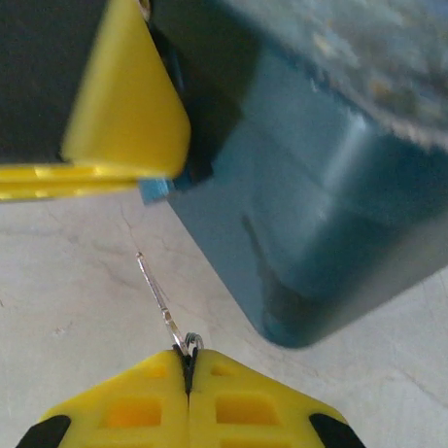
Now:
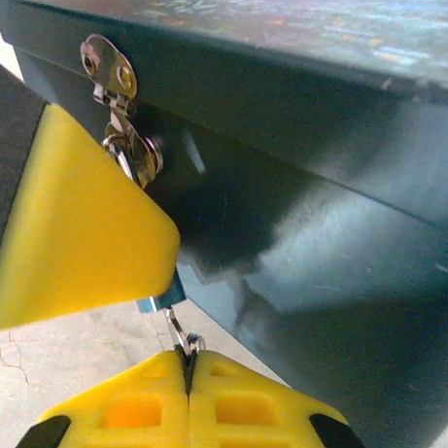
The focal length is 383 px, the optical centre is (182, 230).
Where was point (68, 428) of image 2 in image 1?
on the gripper
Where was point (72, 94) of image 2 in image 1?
out of view
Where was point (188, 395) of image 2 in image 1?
on the gripper
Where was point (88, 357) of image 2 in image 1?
[68, 276]
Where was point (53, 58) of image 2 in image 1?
out of view
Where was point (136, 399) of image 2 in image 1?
moved
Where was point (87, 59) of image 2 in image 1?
out of view
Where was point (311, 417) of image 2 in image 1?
on the gripper
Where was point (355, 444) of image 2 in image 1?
on the gripper
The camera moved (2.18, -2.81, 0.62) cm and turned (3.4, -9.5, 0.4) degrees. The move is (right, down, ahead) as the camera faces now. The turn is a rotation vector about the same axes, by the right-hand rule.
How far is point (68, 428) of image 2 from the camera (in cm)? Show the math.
Match in image 1: it moves with the camera, so can't triangulate
Depth ≈ 6.1 cm
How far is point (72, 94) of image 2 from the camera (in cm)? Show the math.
Match in image 1: out of view, so can't triangulate
Depth ≈ 12.1 cm
